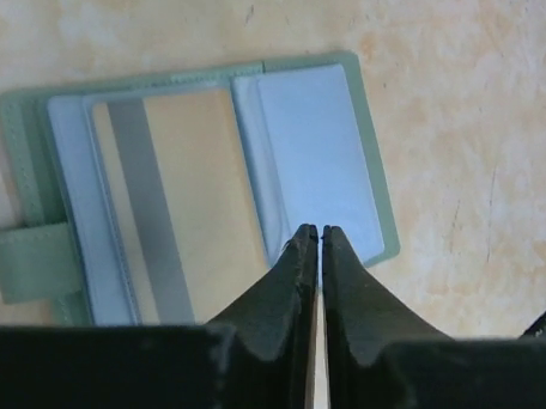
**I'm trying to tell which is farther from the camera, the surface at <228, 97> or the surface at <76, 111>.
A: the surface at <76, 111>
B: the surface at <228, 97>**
B

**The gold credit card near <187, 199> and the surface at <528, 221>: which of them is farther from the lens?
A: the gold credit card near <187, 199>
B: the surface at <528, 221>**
B

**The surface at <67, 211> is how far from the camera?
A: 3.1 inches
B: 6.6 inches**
B

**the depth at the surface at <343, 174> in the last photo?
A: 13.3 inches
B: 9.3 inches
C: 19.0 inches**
B

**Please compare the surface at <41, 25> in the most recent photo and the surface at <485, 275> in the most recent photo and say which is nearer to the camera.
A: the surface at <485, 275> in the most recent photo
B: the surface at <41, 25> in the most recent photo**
B

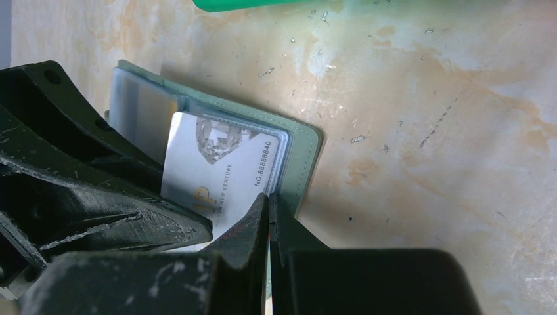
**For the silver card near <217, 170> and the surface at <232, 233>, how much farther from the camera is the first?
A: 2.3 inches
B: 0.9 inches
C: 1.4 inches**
A

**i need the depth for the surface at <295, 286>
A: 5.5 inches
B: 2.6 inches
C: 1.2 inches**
C

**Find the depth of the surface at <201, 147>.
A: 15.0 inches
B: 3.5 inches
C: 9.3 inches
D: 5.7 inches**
D

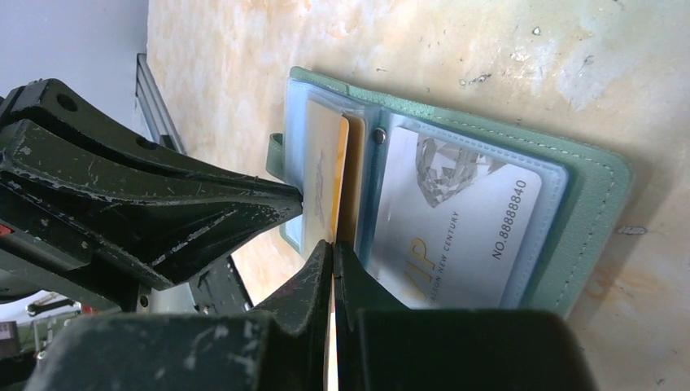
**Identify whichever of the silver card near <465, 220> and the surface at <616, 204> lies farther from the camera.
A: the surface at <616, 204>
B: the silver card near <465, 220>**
B

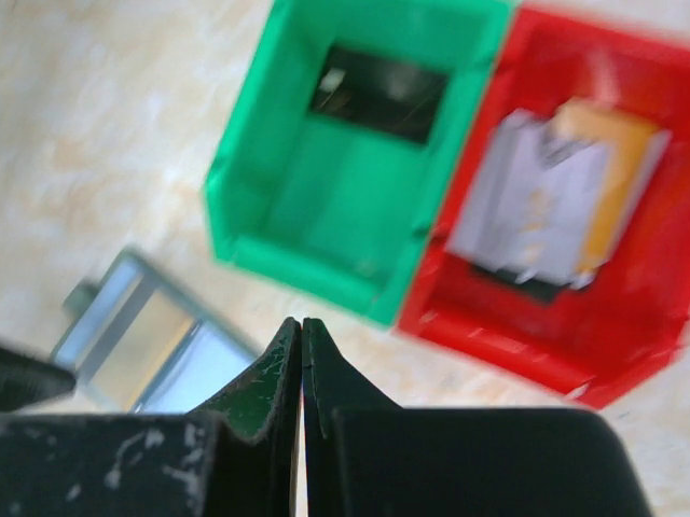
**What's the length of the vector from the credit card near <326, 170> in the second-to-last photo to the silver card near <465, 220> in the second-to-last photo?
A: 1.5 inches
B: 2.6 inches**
B

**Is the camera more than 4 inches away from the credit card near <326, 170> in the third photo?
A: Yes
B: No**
A

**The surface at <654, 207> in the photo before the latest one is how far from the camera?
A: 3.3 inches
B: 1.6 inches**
A

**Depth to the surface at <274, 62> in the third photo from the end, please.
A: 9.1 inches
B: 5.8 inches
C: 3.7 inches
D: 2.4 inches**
B

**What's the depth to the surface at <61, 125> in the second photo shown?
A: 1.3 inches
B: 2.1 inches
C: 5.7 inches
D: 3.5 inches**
C

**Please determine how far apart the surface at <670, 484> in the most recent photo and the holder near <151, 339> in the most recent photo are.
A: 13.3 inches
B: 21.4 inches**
A

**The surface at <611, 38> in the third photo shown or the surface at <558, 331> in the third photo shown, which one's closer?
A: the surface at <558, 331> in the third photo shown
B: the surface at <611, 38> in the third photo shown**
A

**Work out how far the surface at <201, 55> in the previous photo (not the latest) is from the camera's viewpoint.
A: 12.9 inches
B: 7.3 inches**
A

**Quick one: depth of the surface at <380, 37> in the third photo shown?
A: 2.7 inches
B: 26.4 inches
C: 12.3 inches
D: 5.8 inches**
D

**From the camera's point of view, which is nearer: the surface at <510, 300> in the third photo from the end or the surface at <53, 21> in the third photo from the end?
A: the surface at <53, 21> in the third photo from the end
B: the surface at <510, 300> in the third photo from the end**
B

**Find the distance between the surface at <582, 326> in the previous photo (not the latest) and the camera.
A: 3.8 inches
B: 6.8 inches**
A

